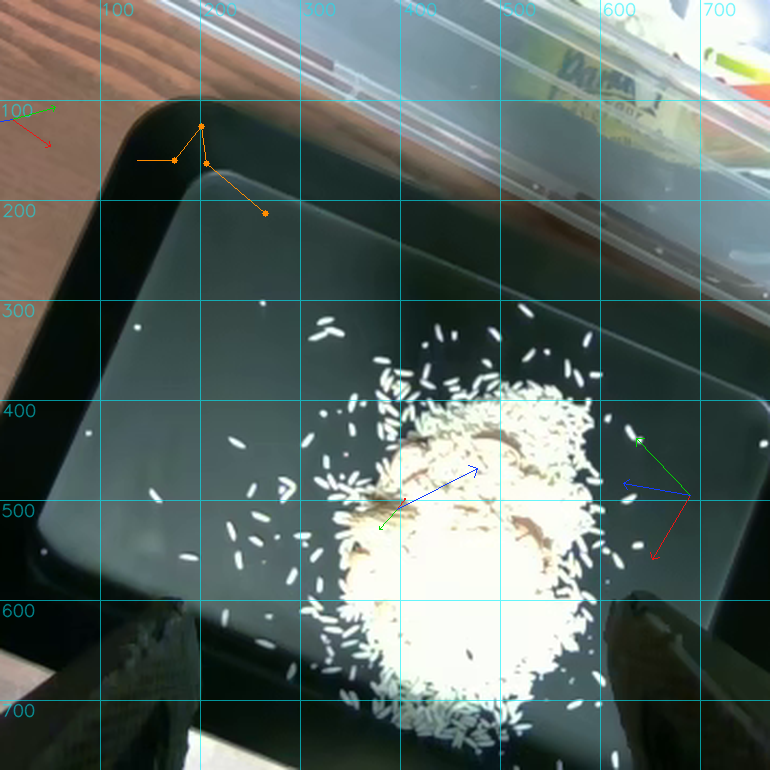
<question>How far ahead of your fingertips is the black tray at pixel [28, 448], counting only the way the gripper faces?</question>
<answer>The black tray at pixel [28, 448] is 143 mm ahead.</answer>
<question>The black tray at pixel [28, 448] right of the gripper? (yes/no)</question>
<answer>No</answer>
